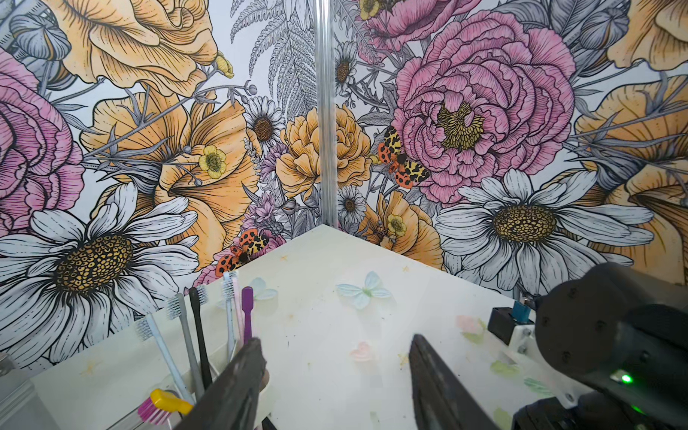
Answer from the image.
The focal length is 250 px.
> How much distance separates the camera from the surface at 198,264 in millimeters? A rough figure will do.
Around 557 millimeters.
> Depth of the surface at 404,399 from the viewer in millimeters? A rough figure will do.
Around 350 millimeters.
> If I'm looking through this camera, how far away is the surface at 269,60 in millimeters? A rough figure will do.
Around 575 millimeters.
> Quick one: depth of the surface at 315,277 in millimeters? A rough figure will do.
Around 585 millimeters.
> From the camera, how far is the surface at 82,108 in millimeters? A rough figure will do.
Around 360 millimeters.
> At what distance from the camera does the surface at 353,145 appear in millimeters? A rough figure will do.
Around 738 millimeters.
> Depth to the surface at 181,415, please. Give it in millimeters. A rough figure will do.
Around 231 millimeters.
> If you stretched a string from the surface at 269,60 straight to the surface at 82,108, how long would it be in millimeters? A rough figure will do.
Around 358 millimeters.
